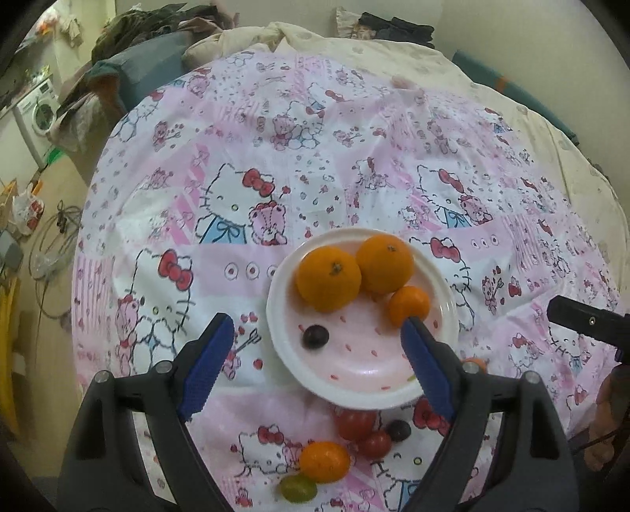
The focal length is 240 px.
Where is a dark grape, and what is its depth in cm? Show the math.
Pixel: (315, 336)
Edge pixels: (305, 328), (323, 346)
Size in pixels = √((323 - 305)² + (346 - 328)²) = 25 px
True size ≈ 2.4 cm
Distance = focal length · true size / size in pixels = 240 · 2.4 / 25 = 23.0 cm
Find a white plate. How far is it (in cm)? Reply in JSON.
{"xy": [276, 315], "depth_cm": 21.5}
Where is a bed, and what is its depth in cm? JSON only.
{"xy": [394, 59], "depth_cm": 82.0}
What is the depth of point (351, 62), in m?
0.645
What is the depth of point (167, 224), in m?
0.240
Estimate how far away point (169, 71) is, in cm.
36.8
